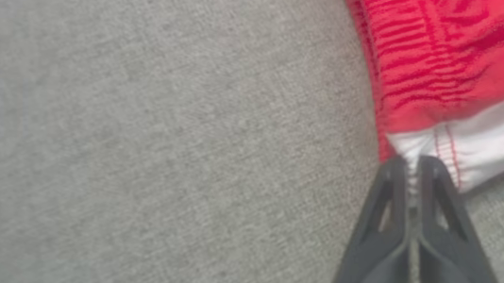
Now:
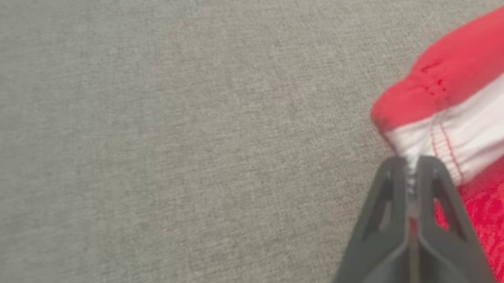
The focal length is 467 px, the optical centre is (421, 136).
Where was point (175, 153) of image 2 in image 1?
out of view
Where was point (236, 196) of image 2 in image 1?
out of view
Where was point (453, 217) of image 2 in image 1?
on the gripper
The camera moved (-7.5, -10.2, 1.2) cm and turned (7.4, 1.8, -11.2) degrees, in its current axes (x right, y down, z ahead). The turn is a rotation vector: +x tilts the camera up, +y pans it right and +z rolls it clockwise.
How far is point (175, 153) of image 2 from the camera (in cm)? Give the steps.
In image 1: out of view, so can't triangulate
Depth: about 14.8 cm
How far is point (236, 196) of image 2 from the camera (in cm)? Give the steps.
In image 1: out of view, so can't triangulate
Depth: about 14.3 cm
